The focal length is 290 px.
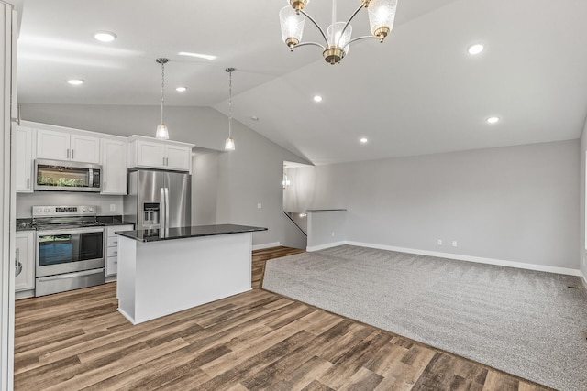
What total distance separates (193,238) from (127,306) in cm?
95

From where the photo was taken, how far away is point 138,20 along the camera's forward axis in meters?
2.38

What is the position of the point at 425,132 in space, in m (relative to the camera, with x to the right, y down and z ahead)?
(2.53, -1.22, 5.52)

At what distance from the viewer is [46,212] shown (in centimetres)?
409

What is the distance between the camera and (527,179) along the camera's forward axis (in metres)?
5.33

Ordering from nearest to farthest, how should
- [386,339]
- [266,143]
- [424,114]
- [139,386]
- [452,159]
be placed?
[139,386]
[386,339]
[424,114]
[452,159]
[266,143]

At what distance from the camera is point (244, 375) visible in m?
2.08

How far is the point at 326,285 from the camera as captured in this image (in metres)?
4.23

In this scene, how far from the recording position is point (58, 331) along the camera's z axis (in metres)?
2.73

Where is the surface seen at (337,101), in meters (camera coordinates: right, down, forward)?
(0.78, -1.66, 5.06)

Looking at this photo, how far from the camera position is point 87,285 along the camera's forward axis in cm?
405

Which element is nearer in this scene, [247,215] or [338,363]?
[338,363]

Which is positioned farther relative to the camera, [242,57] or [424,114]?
[424,114]

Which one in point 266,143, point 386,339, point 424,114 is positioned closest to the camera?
point 386,339

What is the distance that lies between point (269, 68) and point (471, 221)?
4978 millimetres

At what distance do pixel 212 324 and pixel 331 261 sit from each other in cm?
331

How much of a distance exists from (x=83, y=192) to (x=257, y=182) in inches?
140

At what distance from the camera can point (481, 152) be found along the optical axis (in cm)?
581

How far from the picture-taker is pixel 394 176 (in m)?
7.05

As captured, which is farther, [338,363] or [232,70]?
[232,70]

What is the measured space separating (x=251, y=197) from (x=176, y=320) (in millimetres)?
4166

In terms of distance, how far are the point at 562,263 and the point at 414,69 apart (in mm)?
4373

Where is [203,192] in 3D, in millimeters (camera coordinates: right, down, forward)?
(-2139, -65, 6801)
